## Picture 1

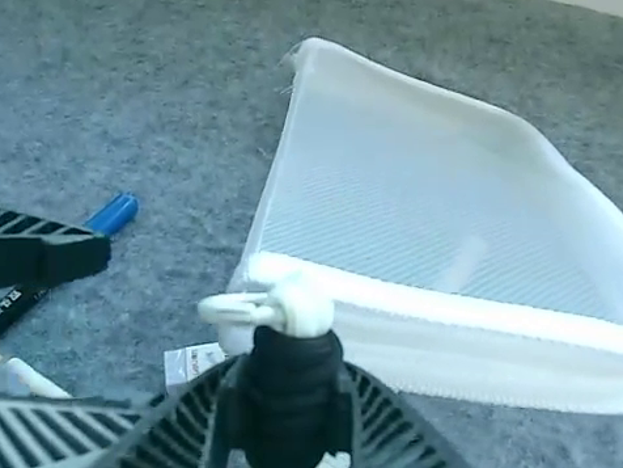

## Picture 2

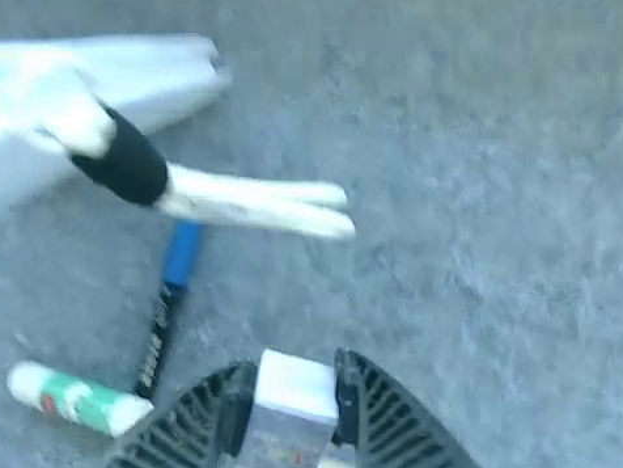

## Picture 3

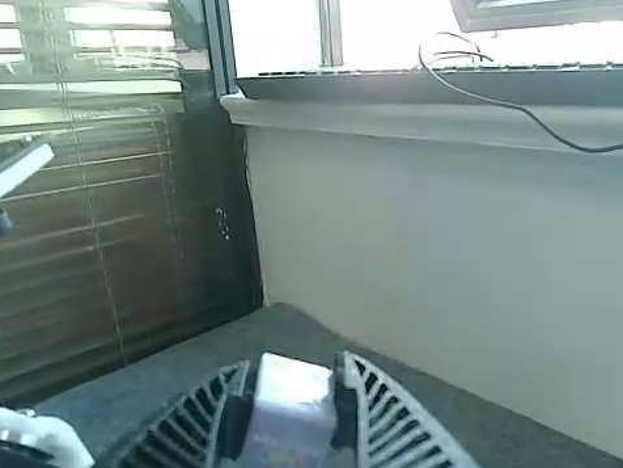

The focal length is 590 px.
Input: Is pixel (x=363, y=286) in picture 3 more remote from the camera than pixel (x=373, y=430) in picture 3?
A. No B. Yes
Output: B.
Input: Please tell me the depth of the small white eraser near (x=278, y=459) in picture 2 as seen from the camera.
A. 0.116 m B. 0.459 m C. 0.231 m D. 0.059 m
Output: A.
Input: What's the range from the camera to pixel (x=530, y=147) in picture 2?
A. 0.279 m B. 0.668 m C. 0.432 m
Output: A.
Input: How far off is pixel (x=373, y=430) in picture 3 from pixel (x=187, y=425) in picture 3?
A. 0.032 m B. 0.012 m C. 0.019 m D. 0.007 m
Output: A.
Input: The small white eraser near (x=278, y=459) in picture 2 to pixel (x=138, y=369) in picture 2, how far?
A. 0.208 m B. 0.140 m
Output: A.
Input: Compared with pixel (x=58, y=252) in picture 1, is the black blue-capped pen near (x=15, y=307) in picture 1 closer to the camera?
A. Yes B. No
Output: B.
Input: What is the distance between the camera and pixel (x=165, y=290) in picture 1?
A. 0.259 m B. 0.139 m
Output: A.
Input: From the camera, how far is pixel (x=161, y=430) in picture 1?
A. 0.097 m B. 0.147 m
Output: A.
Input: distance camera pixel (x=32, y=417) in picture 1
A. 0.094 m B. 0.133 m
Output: A.
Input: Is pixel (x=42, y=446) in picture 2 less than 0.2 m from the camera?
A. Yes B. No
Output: B.
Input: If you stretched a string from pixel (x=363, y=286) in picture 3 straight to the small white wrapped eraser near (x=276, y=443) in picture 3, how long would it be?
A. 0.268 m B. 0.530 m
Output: B.
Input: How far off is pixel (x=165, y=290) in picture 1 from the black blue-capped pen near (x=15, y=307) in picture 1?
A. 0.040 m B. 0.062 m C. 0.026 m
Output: B.
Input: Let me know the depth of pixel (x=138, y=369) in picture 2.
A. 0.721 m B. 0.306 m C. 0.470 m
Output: B.
